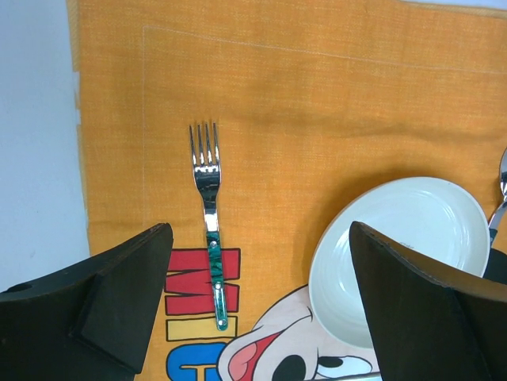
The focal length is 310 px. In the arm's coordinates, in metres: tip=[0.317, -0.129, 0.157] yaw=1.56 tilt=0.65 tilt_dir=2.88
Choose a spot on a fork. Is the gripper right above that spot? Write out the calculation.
Fork: pixel (209, 214)
Spot straight below the gripper: (233, 175)
Gap right in the picture ≈ -0.024 m
Gap up in the picture ≈ -0.035 m
Picture right, in the arm's axes = (cos(yaw), sin(yaw)) = (cos(1.56), sin(1.56)) = (0.011, 1.000)
Picture up, in the arm's axes = (-sin(yaw), cos(yaw)) = (-1.000, 0.011)
Move = gap right × picture right + gap up × picture up = -0.024 × (0.011, 1.000) + (-0.035) × (-1.000, 0.011) = (0.035, -0.024) m
New position = tip + move = (0.317, -0.129) + (0.035, -0.024) = (0.352, -0.153) m
Distance to move = √(0.035² + (-0.024)²) = 0.042 m
Lined up (within 0.02 m)? 0.042 ≥ 0.02, so no
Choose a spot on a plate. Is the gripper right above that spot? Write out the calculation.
Plate: pixel (428, 223)
Spot straight below the gripper: (233, 175)
Gap right in the picture ≈ 0.205 m
Gap up in the picture ≈ -0.061 m
Picture right, in the arm's axes = (cos(yaw), sin(yaw)) = (cos(1.56), sin(1.56)) = (0.011, 1.000)
Picture up, in the arm's axes = (-sin(yaw), cos(yaw)) = (-1.000, 0.011)
Move = gap right × picture right + gap up × picture up = 0.205 × (0.011, 1.000) + (-0.061) × (-1.000, 0.011) = (0.063, 0.204) m
New position = tip + move = (0.317, -0.129) + (0.063, 0.204) = (0.380, 0.075) m
Distance to move = √(0.063² + 0.204²) = 0.214 m
Lined up (within 0.02 m)? 0.214 ≥ 0.02, so no
